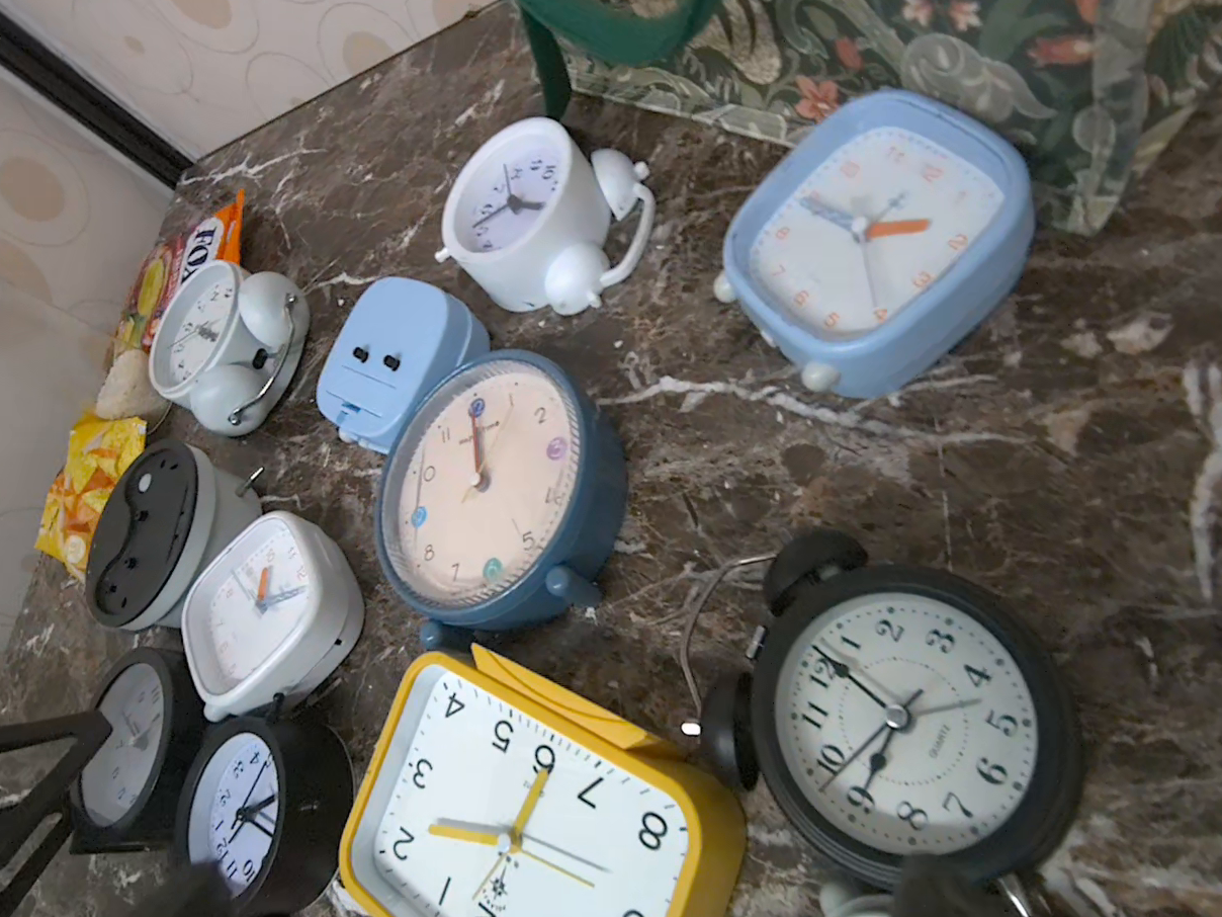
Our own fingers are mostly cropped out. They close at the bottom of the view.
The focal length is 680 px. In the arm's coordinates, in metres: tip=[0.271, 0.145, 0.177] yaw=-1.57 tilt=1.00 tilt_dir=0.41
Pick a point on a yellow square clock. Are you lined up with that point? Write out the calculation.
Yellow square clock: at (539, 848)
Going straight down, the gripper lands at: (828, 864)
Error right in the picture ≈ -0.095 m
Error up in the picture ≈ 0.004 m
Picture right, in the arm's axes = (cos(yaw), sin(yaw)) = (cos(-1.57), sin(-1.57)) = (0.001, -1.000)
Picture up, in the arm's axes = (-sin(yaw), cos(yaw)) = (1.000, 0.001)
Move = error right × picture right + error up × picture up = -0.095 × (0.001, -1.000) + 0.004 × (1.000, 0.001) = (0.004, 0.095) m
New position = tip + move = (0.271, 0.145) + (0.004, 0.095) = (0.275, 0.240) m
Distance to move = √(0.004² + 0.095²) = 0.095 m
Lined up (within 0.02 m)? 0.095 ≥ 0.02, so no
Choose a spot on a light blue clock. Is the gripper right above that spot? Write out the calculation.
Light blue clock: at (877, 241)
Going straight down, the gripper lands at: (828, 864)
Error right in the picture ≈ 0.054 m
Error up in the picture ≈ 0.190 m
Picture right, in the arm's axes = (cos(yaw), sin(yaw)) = (cos(-1.57), sin(-1.57)) = (0.001, -1.000)
Picture up, in the arm's axes = (-sin(yaw), cos(yaw)) = (1.000, 0.001)
Move = error right × picture right + error up × picture up = 0.054 × (0.001, -1.000) + 0.190 × (1.000, 0.001) = (0.190, -0.054) m
New position = tip + move = (0.271, 0.145) + (0.190, -0.054) = (0.461, 0.091) m
Distance to move = √(0.190² + (-0.054)²) = 0.198 m
Lined up (within 0.02 m)? 0.198 ≥ 0.02, so no
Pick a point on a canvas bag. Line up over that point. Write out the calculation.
Canvas bag: at (1065, 21)
Going straight down, the gripper lands at: (828, 864)
Error right in the picture ≈ 0.112 m
Error up in the picture ≈ 0.204 m
Picture right, in the arm's axes = (cos(yaw), sin(yaw)) = (cos(-1.57), sin(-1.57)) = (0.001, -1.000)
Picture up, in the arm's axes = (-sin(yaw), cos(yaw)) = (1.000, 0.001)
Move = error right × picture right + error up × picture up = 0.112 × (0.001, -1.000) + 0.204 × (1.000, 0.001) = (0.204, -0.112) m
New position = tip + move = (0.271, 0.145) + (0.204, -0.112) = (0.475, 0.033) m
Distance to move = √(0.204² + (-0.112)²) = 0.233 m
Lined up before moving (within 0.02 m)? 0.233 ≥ 0.02, so no
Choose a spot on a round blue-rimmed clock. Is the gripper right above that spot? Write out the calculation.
Round blue-rimmed clock: at (499, 515)
Going straight down, the gripper lands at: (828, 864)
Error right in the picture ≈ -0.117 m
Error up in the picture ≈ 0.131 m
Picture right, in the arm's axes = (cos(yaw), sin(yaw)) = (cos(-1.57), sin(-1.57)) = (0.001, -1.000)
Picture up, in the arm's axes = (-sin(yaw), cos(yaw)) = (1.000, 0.001)
Move = error right × picture right + error up × picture up = -0.117 × (0.001, -1.000) + 0.131 × (1.000, 0.001) = (0.131, 0.117) m
New position = tip + move = (0.271, 0.145) + (0.131, 0.117) = (0.402, 0.262) m
Distance to move = √(0.131² + 0.117²) = 0.176 m
Lined up (within 0.02 m)? 0.176 ≥ 0.02, so no
